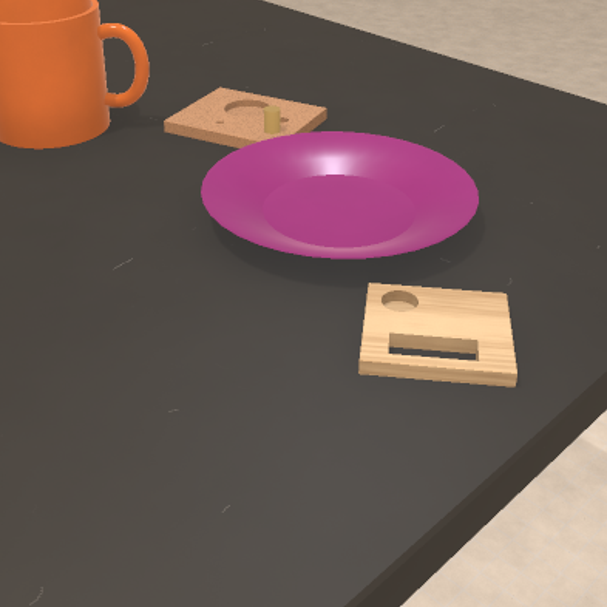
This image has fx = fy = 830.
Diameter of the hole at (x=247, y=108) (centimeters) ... 4 centimeters
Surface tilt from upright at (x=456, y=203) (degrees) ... 66 degrees
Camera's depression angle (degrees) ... 35 degrees
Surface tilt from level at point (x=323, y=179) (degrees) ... 3 degrees
